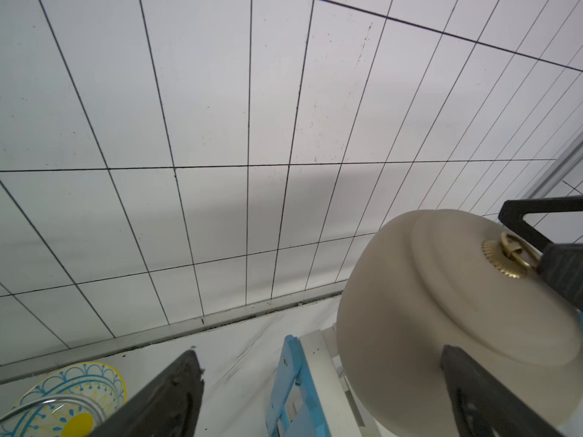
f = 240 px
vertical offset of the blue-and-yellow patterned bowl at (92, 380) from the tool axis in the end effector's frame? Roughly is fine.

24 centimetres down.

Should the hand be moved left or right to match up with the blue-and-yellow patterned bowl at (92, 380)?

Left.

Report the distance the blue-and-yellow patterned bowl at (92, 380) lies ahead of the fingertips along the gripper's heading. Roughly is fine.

About 14 centimetres.

